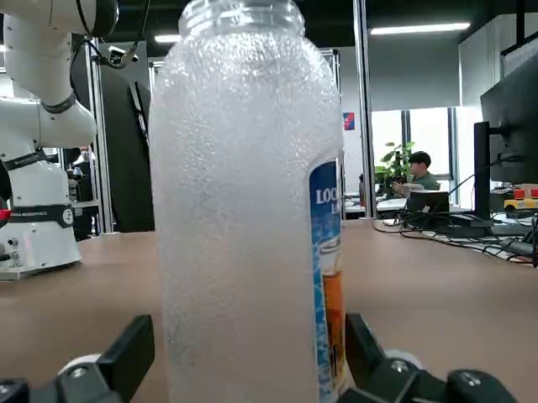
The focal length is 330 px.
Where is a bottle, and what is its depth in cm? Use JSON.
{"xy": [245, 117], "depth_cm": 11.7}
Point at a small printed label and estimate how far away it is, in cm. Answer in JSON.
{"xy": [325, 205], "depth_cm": 12.7}
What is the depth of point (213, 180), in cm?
11.8
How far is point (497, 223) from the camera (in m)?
1.079
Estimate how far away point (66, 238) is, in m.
0.735
